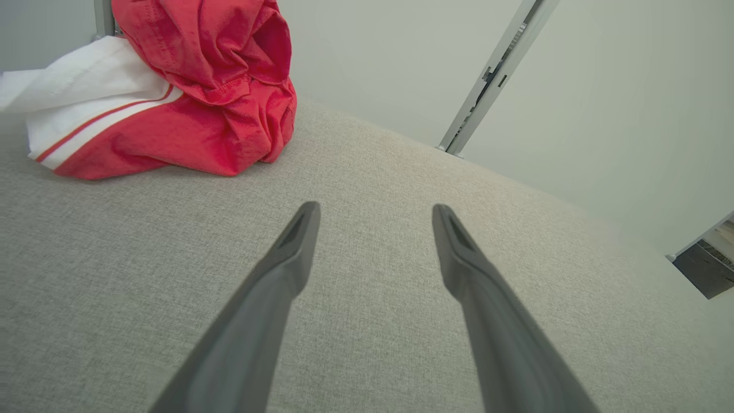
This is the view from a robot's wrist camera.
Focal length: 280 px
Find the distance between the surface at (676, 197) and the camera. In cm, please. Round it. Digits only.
94
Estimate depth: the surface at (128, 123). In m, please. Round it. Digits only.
0.21
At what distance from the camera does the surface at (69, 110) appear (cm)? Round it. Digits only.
19
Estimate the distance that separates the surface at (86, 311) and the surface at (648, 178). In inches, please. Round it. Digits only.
54
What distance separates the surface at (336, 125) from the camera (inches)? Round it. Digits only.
17
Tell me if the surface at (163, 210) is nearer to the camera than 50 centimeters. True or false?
true
